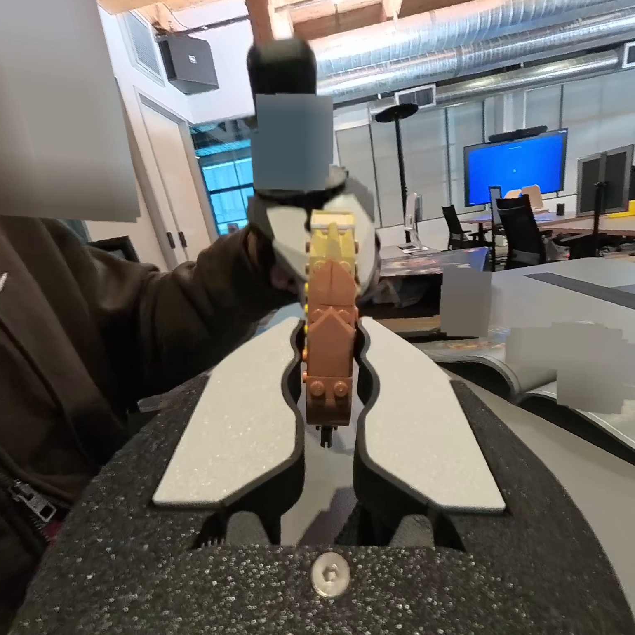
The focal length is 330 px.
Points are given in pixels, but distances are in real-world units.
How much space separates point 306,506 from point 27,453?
0.640 ft

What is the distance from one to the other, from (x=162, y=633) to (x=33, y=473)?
0.264m

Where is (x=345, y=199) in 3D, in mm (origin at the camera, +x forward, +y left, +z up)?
(255, -23, 87)

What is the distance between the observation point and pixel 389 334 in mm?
114

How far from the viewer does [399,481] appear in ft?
0.212

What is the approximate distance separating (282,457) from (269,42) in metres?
0.257

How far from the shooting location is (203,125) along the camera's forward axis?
440.7cm

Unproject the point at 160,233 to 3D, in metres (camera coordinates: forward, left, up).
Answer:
(3.229, 1.441, 0.761)

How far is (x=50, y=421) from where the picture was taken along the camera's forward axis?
0.837ft

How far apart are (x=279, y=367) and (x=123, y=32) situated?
14.030 ft

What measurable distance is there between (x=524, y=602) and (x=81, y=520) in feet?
0.242

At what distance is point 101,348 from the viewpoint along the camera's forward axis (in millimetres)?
352

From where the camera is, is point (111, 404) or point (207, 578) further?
point (111, 404)

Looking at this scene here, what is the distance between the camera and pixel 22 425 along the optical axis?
23.4 cm

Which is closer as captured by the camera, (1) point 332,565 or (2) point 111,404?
(1) point 332,565

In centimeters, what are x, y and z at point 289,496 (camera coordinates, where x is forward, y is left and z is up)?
(7.1, 0.6, -4.0)

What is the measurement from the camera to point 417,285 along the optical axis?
0.613 m

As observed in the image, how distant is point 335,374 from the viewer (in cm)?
11.2

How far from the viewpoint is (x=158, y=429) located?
7.8 cm

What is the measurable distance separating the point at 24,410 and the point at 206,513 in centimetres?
25.9
